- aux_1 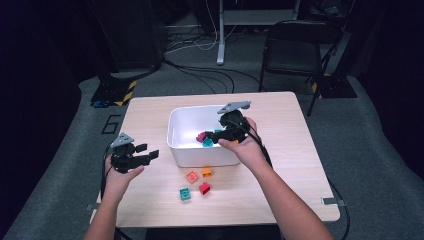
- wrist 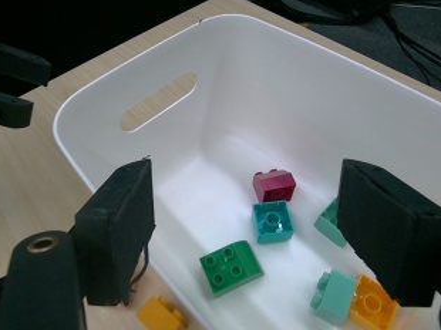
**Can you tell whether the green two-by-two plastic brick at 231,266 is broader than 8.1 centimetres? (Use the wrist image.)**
No.

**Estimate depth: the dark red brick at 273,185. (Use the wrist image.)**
28.6 centimetres.

